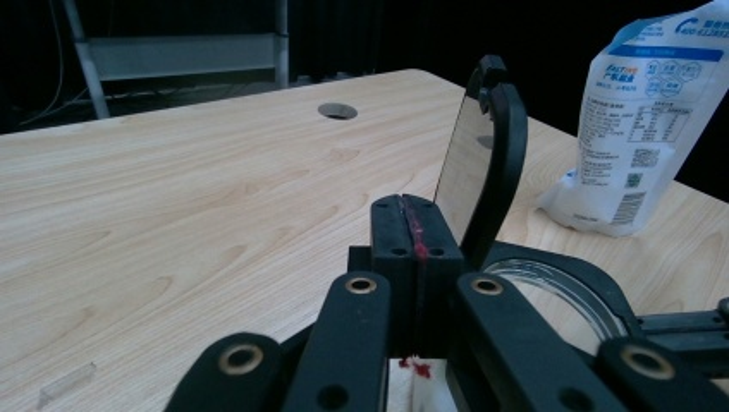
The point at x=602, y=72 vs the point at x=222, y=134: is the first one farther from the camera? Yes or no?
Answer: no
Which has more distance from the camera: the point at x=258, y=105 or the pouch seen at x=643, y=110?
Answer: Between the pouch seen at x=643, y=110 and the point at x=258, y=105, the one lying at greater depth is the point at x=258, y=105.
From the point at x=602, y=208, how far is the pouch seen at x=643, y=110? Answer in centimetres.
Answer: distance from the point at x=602, y=208 to the pouch seen at x=643, y=110 is roughly 8.2cm
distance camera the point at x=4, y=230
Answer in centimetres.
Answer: Seen from the camera, the point at x=4, y=230 lies at a depth of 24.2cm.
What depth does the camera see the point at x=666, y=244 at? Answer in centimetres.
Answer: The point at x=666, y=244 appears at a camera distance of 33.4cm.
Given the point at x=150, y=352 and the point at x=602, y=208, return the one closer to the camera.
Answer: Of the point at x=150, y=352 and the point at x=602, y=208, nearest the camera position is the point at x=150, y=352.
